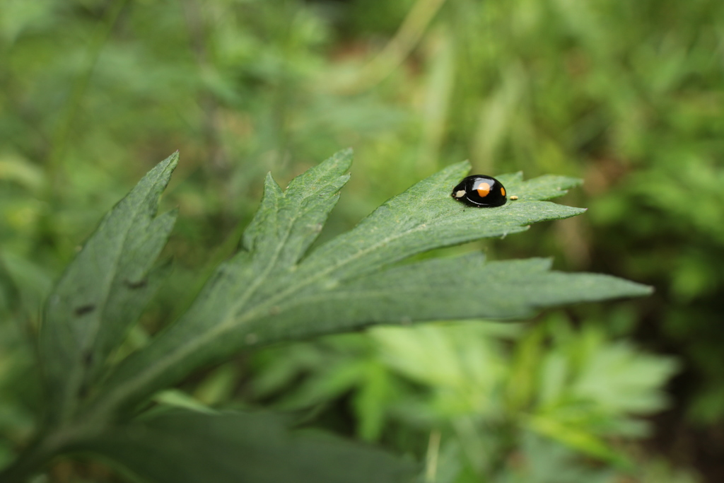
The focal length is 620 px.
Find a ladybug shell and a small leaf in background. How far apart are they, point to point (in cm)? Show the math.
Ladybug shell: at (480, 191), depth ≈ 7.0 cm
Small leaf in background: at (102, 291), depth ≈ 6.3 cm
Difference across the image ≈ 4.1 cm
Depth difference = 7.0 − 6.3 = 0.7 cm
Total distance = √(difference across the image² + depth difference²) = √(4.1² + 0.7²) = 4.2 cm
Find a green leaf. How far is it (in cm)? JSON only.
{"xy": [360, 272], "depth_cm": 6.1}
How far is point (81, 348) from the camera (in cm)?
6.3
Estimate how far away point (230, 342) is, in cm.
6.2
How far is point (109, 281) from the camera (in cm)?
6.4
